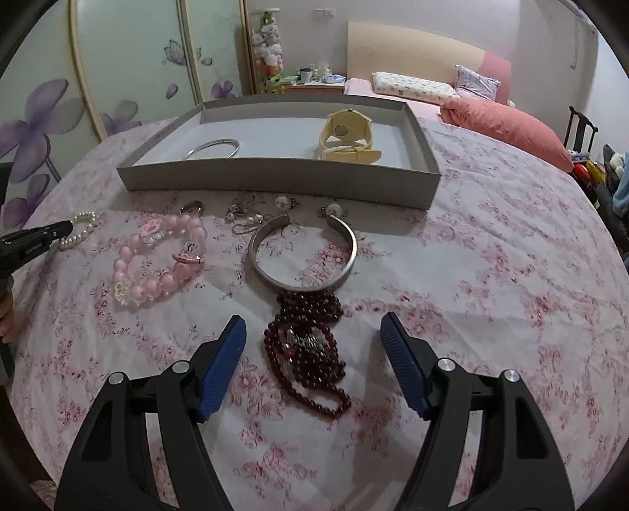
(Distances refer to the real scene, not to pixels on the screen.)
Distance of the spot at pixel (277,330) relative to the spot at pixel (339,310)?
3.4 centimeters
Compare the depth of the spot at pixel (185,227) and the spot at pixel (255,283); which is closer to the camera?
the spot at pixel (255,283)
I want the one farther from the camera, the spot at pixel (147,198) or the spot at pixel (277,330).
the spot at pixel (147,198)
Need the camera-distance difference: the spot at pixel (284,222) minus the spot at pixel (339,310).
4.4 centimeters
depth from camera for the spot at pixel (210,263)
15.2 centimeters
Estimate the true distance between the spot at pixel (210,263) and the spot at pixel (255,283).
3.8 centimeters
